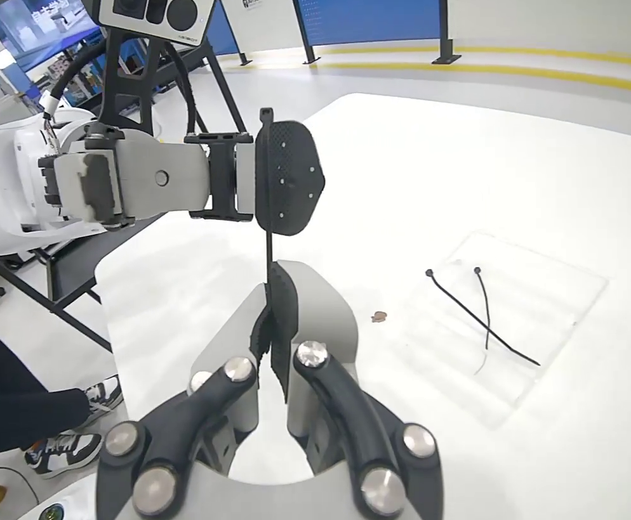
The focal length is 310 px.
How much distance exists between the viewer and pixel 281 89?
7.653 feet

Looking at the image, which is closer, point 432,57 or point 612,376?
point 612,376

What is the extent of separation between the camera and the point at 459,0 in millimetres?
1513

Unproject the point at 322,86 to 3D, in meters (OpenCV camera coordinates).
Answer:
(0.038, -1.194, 2.142)

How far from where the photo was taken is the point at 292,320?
0.089 metres

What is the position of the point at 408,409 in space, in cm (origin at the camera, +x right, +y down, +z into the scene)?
(6.5, 10.7, 22.2)

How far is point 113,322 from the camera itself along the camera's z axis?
35.8 cm

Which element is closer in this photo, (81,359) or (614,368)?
(614,368)

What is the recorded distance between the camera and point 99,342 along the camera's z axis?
31.68 inches

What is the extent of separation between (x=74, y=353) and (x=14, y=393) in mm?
436

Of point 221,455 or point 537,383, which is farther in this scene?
point 537,383

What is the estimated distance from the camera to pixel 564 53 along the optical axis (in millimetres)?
1395

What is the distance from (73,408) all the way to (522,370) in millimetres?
1024

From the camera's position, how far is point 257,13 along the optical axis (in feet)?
8.140

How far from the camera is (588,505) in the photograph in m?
0.166

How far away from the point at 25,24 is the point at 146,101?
375.1 centimetres

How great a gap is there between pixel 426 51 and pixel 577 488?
7.515ft

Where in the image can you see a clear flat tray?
(559,288)

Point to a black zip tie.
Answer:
(269,245)
